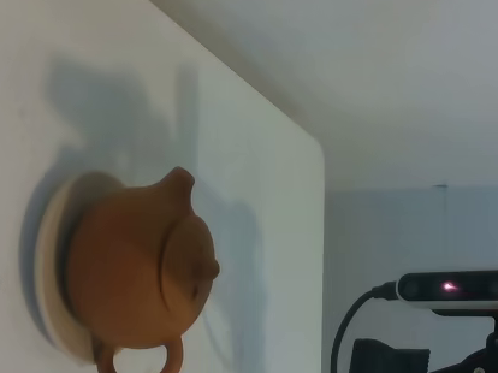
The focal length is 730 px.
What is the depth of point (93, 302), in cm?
36.5
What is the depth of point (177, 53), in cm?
50.9
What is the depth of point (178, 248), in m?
0.36
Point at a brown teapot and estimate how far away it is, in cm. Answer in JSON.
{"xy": [140, 270], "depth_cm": 35.2}
